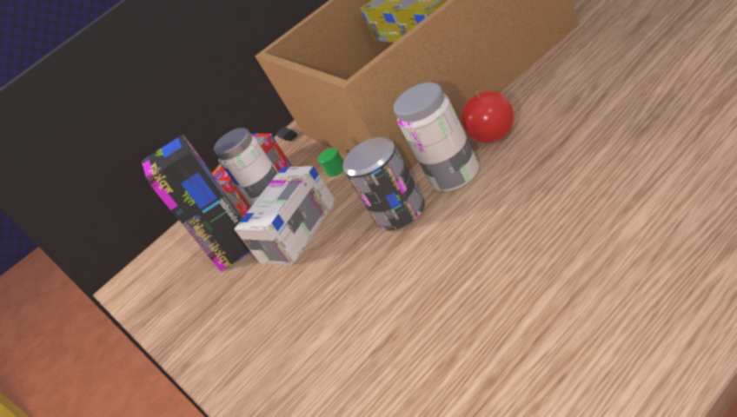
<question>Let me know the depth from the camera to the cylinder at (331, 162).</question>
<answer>118.1 cm</answer>
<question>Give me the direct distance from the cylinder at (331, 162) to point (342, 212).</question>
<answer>10.6 cm</answer>
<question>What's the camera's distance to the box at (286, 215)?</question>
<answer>106.0 cm</answer>
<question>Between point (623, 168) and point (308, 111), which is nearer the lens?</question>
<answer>Point (623, 168)</answer>
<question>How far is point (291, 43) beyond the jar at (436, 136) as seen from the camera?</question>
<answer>29.9 cm</answer>
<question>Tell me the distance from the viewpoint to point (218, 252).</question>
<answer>112.4 cm</answer>
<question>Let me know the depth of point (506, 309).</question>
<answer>82.9 cm</answer>
